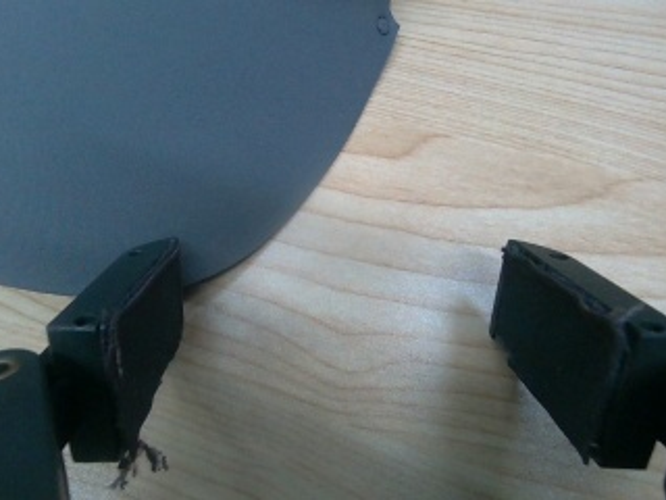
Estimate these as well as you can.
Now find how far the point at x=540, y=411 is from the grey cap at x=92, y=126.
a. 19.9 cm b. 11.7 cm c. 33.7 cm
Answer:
b
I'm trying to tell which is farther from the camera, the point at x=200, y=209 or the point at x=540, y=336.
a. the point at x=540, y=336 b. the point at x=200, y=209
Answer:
b
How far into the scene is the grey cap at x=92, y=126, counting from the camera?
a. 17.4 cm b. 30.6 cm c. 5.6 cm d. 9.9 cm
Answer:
d
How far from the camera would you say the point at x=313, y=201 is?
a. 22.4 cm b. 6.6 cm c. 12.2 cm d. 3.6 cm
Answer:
c
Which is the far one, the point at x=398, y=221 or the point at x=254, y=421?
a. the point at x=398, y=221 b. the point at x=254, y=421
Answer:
a
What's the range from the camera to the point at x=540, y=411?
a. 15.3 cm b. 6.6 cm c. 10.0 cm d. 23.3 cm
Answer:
c
